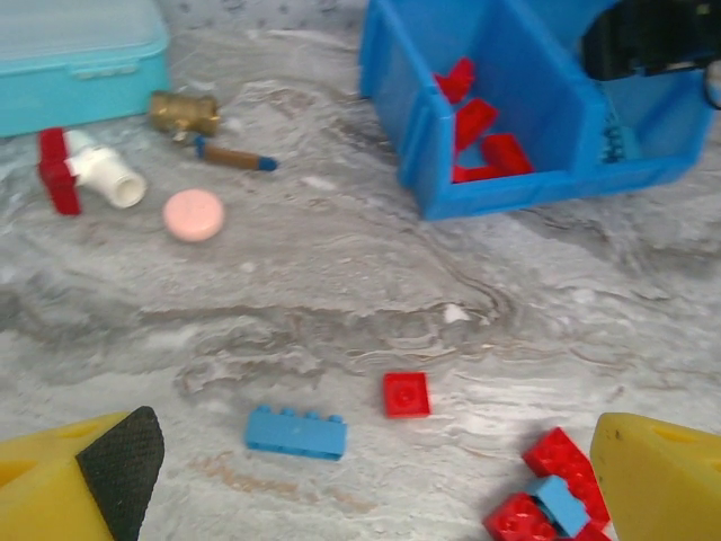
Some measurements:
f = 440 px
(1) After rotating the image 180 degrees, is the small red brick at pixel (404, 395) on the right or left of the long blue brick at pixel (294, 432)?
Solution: Left.
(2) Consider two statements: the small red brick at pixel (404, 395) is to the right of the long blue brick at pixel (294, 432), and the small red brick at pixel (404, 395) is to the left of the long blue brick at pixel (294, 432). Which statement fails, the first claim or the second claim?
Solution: The second claim.
